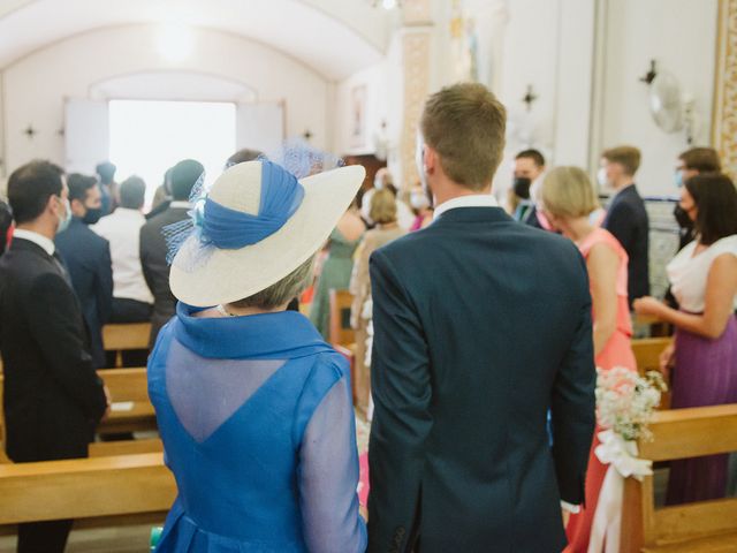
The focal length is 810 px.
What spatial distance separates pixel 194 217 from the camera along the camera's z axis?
1574 mm

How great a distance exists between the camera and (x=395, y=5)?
11609mm

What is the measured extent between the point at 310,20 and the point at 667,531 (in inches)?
499

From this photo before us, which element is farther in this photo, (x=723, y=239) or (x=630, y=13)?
(x=630, y=13)

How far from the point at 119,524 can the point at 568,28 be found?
261 inches

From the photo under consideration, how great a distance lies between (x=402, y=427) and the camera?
179 centimetres

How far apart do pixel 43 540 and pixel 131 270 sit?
8.44ft

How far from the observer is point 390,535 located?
1792 mm

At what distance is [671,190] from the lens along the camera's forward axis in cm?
676

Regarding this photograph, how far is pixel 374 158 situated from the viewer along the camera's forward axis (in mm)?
15234

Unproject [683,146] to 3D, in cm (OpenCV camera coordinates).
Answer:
(256, -105, 655)

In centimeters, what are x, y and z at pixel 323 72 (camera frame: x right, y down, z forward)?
(-97, -436, 1717)

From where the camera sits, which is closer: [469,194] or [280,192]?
[280,192]

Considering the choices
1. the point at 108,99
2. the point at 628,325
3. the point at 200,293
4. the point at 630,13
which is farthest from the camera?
the point at 108,99

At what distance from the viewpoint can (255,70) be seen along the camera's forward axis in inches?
671

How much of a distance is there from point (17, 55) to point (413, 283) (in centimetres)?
1603

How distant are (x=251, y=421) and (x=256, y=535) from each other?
0.23 meters

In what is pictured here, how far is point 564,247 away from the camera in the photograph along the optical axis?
6.50ft

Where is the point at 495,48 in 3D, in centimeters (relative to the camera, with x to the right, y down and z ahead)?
(156, -279, 990)

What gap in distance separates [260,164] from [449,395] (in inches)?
27.9

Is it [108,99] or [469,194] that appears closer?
[469,194]

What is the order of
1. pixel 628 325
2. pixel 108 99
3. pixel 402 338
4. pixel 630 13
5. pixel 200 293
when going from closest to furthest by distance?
pixel 200 293 < pixel 402 338 < pixel 628 325 < pixel 630 13 < pixel 108 99

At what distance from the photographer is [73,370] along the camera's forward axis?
2.75 m
